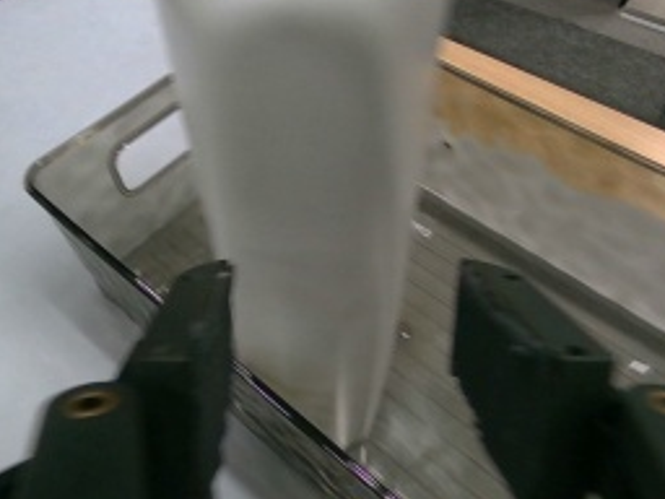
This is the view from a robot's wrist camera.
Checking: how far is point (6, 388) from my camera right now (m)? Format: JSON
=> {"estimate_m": 0.236}
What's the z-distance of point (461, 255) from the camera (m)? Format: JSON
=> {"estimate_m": 0.274}
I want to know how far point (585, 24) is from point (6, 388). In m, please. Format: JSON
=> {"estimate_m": 1.558}
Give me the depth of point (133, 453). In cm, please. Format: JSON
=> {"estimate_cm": 5.9}
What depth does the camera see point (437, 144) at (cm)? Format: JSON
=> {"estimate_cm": 27.1}
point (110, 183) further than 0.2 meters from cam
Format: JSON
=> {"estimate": true}
